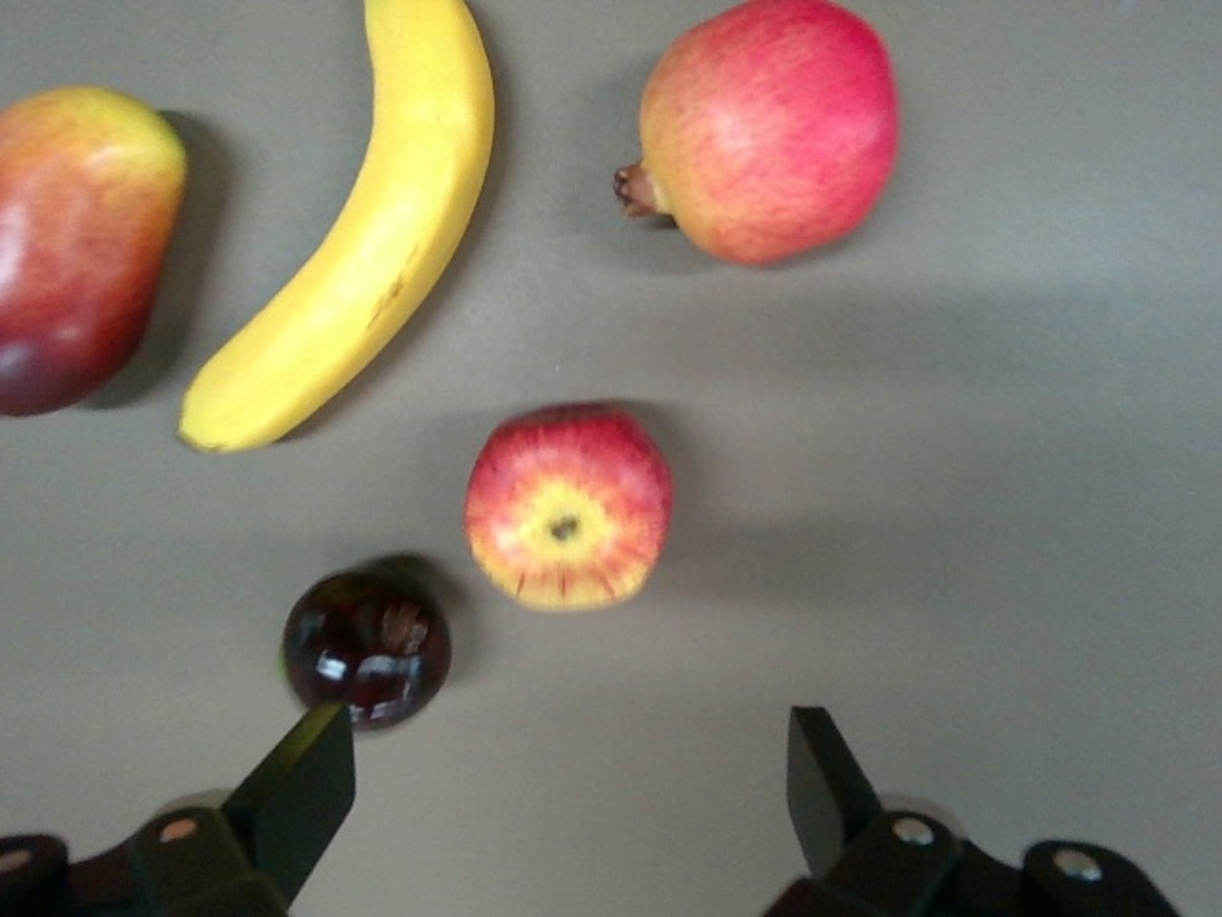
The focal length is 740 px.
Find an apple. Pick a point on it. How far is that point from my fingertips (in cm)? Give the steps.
Where the fingertips would meet: pixel (570, 746), depth ≈ 16.4 cm
Apple: pixel (566, 520), depth ≈ 23.0 cm
Forward = object depth − fingertip depth = 23.0 − 16.4 = 6.6 cm
Right of the fingertips ≈ -0.6 cm
Down from the fingertips ≈ -4.6 cm
Total distance = √(forward² + right² + down²) = √(6.6² + (-0.6)² + (-4.6)²) = 8.1 cm
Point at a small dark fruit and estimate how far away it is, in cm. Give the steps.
Pixel: (367, 635)
Edge pixels: (286, 675), (444, 622)
Size in the image = √((444 − 286)² + (675 − 622)²) = 167 px
Physical size ≈ 5.7 cm
Depth = focal length × physical size ÷ size in the image = 740 × 5.7 ÷ 167 = 25.3 cm
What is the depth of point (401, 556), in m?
0.303
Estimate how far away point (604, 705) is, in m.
0.313
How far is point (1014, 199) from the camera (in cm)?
26.5
